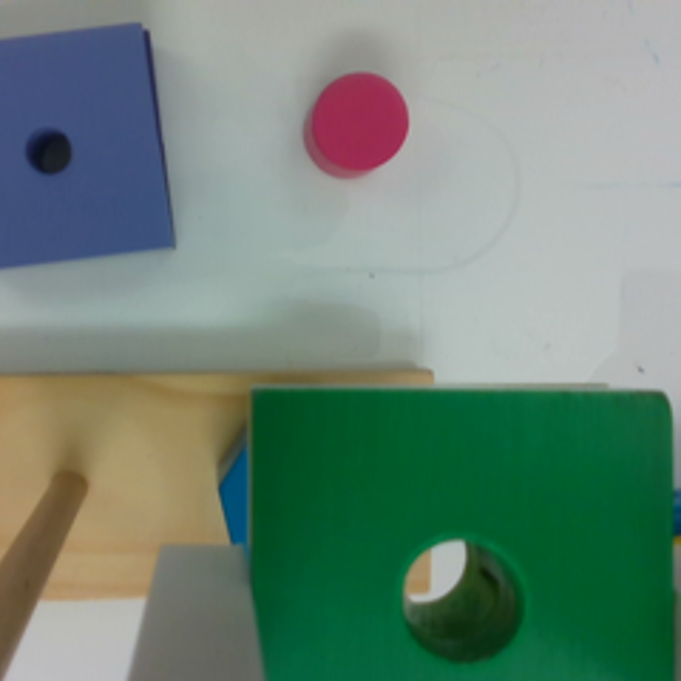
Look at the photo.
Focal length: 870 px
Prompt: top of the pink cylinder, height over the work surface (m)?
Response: Approx. 0.027 meters.

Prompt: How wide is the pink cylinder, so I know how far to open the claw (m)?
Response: Approx. 0.038 meters.

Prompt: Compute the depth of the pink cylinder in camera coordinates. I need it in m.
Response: Approx. 0.315 meters.

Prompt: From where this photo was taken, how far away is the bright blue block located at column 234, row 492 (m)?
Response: Approx. 0.303 meters.

